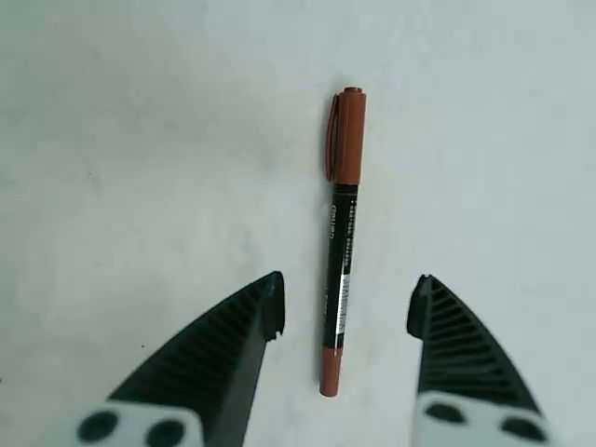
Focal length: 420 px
From the viewpoint of this photo, the brown-capped pen located at (339, 251) is 20.0 cm away.
By my estimate, point (230, 132) is 18.9 cm from the camera.
Point (51, 356) appears at a camera distance of 19.7 cm.
Point (142, 145) sits 18.5 cm from the camera.
